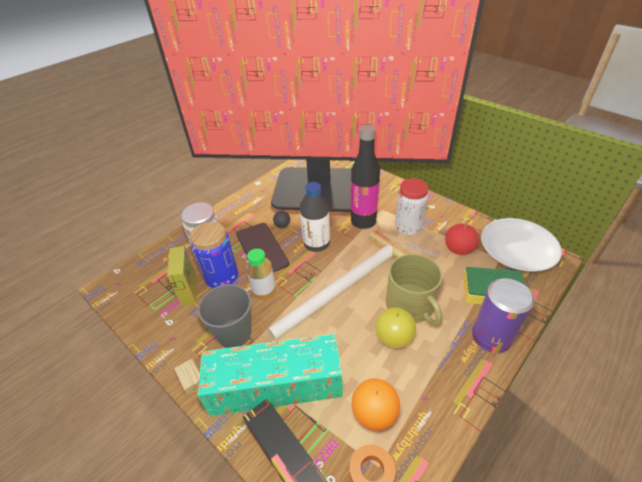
[request] the bottle at <260, 275> further than 50 inches from cam
[a] Yes [b] No
[reply] b
[request] quick q: the block at <189, 377> under 40 inches from the cam?
[a] No [b] Yes
[reply] b
[request] the camera and the phone at <264, 242> more than 20 inches apart?
[a] Yes [b] No
[reply] a
